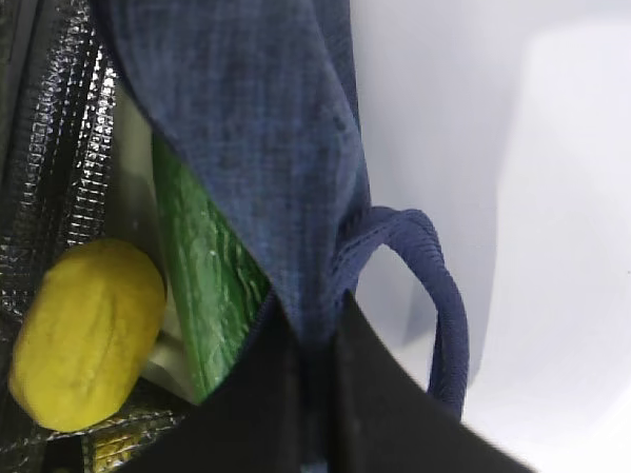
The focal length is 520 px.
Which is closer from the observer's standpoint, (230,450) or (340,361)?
(230,450)

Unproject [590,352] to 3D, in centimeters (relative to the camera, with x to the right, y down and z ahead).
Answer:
(10.4, 4.4, 19.9)

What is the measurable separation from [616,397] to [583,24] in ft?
0.451

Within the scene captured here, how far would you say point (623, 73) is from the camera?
181 mm

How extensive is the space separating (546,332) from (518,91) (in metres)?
0.096

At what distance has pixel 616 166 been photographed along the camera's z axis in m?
0.187

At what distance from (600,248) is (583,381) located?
52mm

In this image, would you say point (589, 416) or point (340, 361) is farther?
point (589, 416)

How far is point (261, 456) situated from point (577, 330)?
175mm

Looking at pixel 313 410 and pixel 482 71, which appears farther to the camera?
pixel 482 71

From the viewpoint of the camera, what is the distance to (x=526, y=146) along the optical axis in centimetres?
20.2

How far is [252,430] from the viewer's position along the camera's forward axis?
2.73 inches

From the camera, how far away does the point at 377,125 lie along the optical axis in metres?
0.233

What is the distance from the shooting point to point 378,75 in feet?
0.751

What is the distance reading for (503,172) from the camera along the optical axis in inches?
8.18

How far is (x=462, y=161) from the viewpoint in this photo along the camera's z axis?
21.6 cm

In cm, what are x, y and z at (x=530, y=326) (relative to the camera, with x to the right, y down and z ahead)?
(8.6, 3.6, 21.0)

